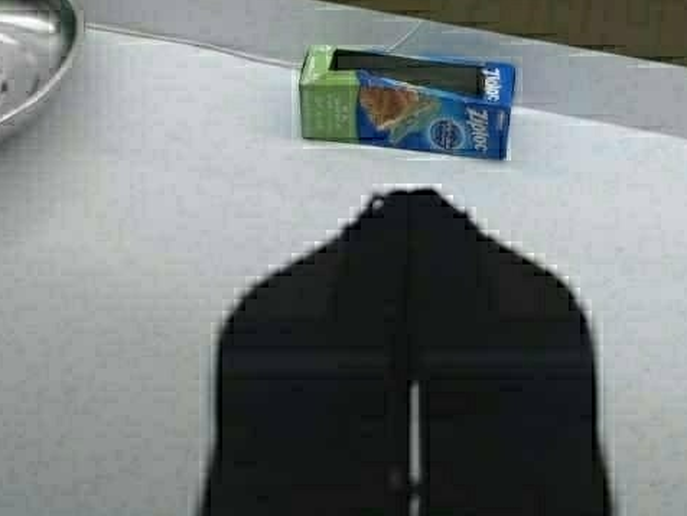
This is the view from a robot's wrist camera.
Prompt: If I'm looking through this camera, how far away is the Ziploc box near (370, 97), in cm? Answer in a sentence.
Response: The Ziploc box near (370, 97) appears at a camera distance of 74.5 centimetres.

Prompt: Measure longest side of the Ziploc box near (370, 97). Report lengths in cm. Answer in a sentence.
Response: The real-world length of the Ziploc box near (370, 97) comes to approximately 16.8 centimetres.

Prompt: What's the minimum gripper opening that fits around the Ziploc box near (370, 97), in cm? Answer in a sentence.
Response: In reality, the Ziploc box near (370, 97) is 7.5 centimetres wide.

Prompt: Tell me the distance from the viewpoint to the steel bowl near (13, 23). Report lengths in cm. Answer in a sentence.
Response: The steel bowl near (13, 23) sits 81.9 centimetres from the camera.

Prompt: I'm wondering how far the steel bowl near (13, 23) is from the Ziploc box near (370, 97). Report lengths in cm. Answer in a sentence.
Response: The Ziploc box near (370, 97) and the steel bowl near (13, 23) sit about 33.7 centimetres from each other.

